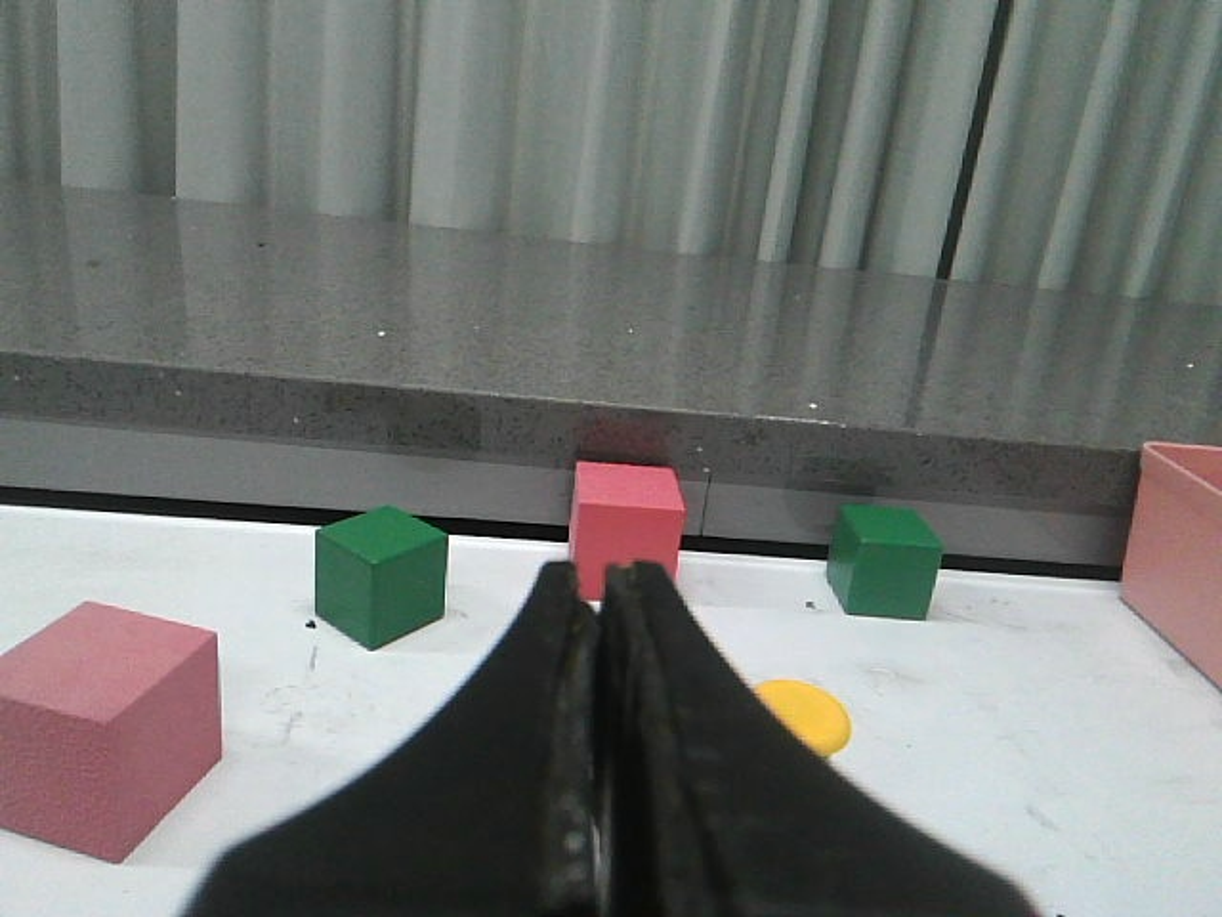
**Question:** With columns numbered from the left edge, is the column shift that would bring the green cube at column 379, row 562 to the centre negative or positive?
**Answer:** positive

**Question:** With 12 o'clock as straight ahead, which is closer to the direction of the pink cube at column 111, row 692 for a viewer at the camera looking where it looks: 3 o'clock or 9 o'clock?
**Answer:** 9 o'clock

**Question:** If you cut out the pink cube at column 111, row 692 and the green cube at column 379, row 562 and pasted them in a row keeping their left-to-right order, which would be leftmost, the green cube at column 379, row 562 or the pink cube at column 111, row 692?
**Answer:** the pink cube

